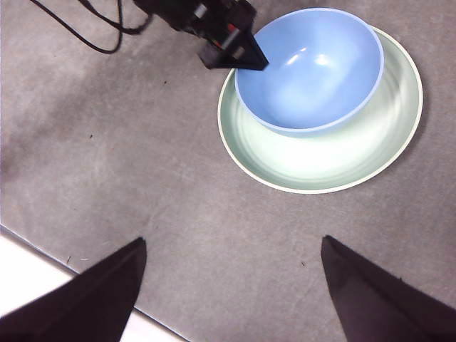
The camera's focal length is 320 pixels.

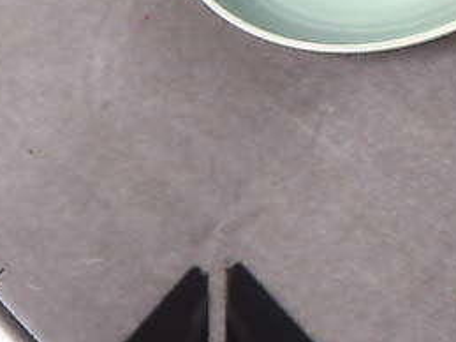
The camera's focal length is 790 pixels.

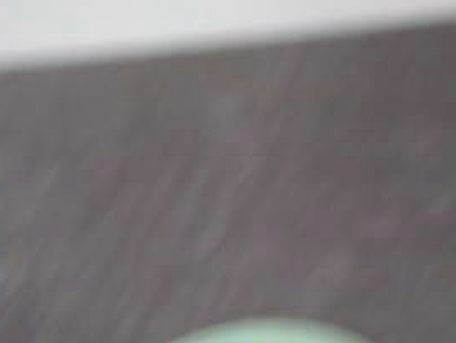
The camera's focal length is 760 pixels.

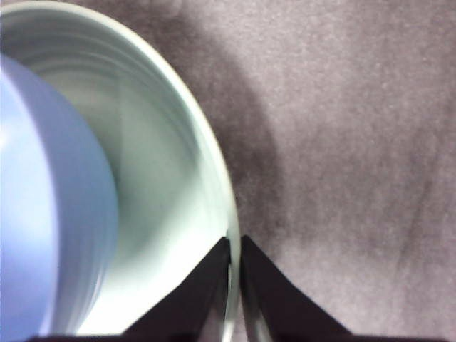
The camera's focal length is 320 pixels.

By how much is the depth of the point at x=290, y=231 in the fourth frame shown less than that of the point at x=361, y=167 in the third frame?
435 mm
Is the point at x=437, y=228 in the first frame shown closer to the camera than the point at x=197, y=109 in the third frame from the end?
yes
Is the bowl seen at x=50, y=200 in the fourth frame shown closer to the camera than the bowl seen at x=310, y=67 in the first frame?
yes
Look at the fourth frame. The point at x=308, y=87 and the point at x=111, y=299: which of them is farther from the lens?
the point at x=111, y=299
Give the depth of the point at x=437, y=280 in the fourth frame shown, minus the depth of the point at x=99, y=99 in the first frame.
-331 mm
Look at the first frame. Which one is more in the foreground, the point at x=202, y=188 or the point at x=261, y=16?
the point at x=202, y=188
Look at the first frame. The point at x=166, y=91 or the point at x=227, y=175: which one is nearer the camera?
the point at x=227, y=175
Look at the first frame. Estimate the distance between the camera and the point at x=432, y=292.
264 mm
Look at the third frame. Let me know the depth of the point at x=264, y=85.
697 mm
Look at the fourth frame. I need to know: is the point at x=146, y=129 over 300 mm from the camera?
no
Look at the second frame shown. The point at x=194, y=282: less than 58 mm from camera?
no
